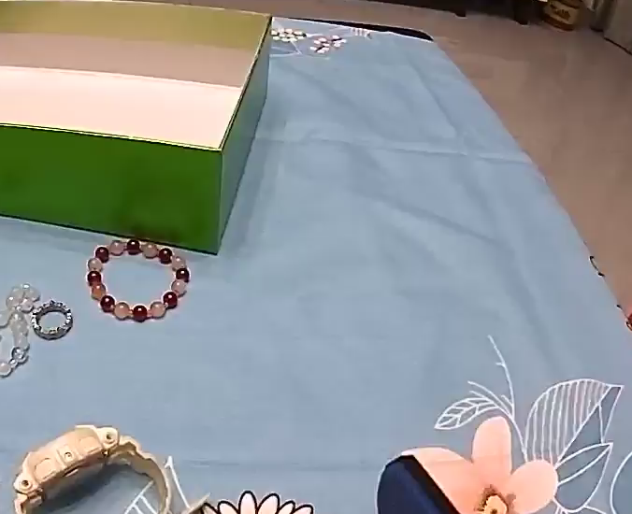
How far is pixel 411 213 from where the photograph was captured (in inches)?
15.64

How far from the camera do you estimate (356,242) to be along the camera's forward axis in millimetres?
365

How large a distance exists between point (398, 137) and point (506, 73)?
152.4cm

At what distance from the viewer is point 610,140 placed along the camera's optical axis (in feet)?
5.298

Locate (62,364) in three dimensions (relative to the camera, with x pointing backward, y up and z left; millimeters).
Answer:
(-263, -54, 125)

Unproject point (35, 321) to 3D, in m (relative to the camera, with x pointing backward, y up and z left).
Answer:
(-0.273, -0.033, 0.145)

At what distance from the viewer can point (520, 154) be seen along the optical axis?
490 mm

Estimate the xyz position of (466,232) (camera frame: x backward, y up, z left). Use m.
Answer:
(-0.395, 0.018, -0.107)

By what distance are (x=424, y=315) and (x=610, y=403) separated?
0.436ft

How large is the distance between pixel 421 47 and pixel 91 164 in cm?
45.2

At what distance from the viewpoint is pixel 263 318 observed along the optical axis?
0.309 m

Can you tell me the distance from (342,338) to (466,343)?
0.248 feet

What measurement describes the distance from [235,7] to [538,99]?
101.7cm

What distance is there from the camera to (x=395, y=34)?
638 mm

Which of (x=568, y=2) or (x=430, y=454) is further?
(x=568, y=2)

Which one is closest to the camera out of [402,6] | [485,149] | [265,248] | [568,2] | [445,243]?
[265,248]

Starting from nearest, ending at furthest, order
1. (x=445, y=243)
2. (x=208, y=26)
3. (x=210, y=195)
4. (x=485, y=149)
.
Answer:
(x=210, y=195) < (x=445, y=243) < (x=208, y=26) < (x=485, y=149)

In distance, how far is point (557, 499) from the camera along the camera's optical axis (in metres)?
0.263

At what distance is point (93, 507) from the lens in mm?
215

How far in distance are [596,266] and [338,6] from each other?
1.763 meters

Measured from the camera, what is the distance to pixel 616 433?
0.299 meters

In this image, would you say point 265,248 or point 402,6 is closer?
point 265,248

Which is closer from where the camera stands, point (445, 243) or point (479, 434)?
point (479, 434)
